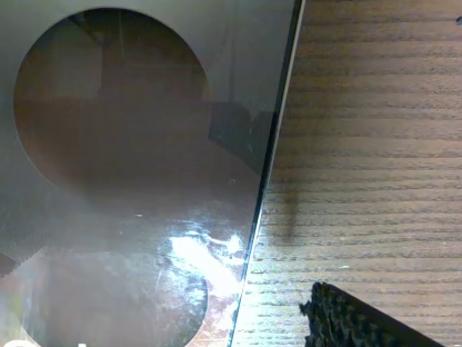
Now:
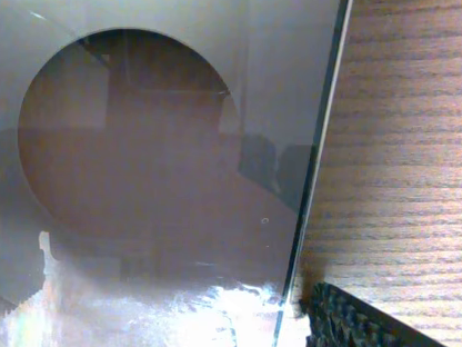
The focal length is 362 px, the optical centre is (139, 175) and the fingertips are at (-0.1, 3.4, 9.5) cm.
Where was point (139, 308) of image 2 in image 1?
[121, 261]
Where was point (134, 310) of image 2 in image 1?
[117, 263]
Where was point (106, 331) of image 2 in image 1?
[91, 284]
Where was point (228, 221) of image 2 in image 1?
[200, 184]
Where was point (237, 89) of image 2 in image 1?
[208, 64]
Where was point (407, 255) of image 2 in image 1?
[358, 217]
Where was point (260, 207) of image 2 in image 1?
[228, 170]
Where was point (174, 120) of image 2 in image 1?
[155, 91]
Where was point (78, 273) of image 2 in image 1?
[68, 231]
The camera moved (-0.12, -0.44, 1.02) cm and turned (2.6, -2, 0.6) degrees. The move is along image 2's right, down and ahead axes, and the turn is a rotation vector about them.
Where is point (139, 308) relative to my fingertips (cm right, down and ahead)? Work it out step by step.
Match in image 1: (121, 261)
Lens distortion: small
With the camera's turn undone = (121, 261) rotated by (-2.6, 2, -0.6) degrees = (135, 279)
Shift in y = 279 - 308 = -29 px
Pixels from centre = 279 - 175 = 104 px
Depth = (focal length * move down - pixels from centre * move ahead) / shift = (362 * (-0.44) - 104 * 1.02) / (-29) = (-159.28 - 106.08) / (-29) = -265.36 / (-29) = 9.2 cm
Right of the camera = (x - centre x) * depth / focal length = (139 - 139) * 9.2 / 362 = 0.0 cm
Down from the camera = (y - centre y) * depth / focal length = (308 - 175) * 9.2 / 362 = 3.4 cm
From the fingertips = (right, down, depth) - fingertips = (0.0, 3.4, 9.2) - (-0.1, 3.4, 9.5) = (0.1, 0.0, -0.3) cm
Between the fingers? yes
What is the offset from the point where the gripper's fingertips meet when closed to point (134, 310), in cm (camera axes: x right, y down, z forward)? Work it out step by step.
Match in image 1: (117, 263)
Lens distortion: small
With the camera's turn undone = (117, 263) rotated by (-2.6, 2, -0.6) degrees = (130, 281)
Shift in y = 281 - 310 = -29 px
Pixels from centre = 281 - 175 = 106 px
Depth = (focal length * move down - pixels from centre * move ahead) / shift = (362 * (-0.44) - 106 * 1.02) / (-29) = (-159.28 - 108.12) / (-29) = -267.4 / (-29) = 9.2 cm
Right of the camera = (x - centre x) * depth / focal length = (134 - 139) * 9.2 / 362 = -0.1 cm
Down from the camera = (y - centre y) * depth / focal length = (310 - 175) * 9.2 / 362 = 3.4 cm
From the fingertips = (right, down, depth) - fingertips = (-0.1, 3.4, 9.2) - (-0.1, 3.4, 9.5) = (0.0, 0.0, -0.3) cm
Between the fingers? yes
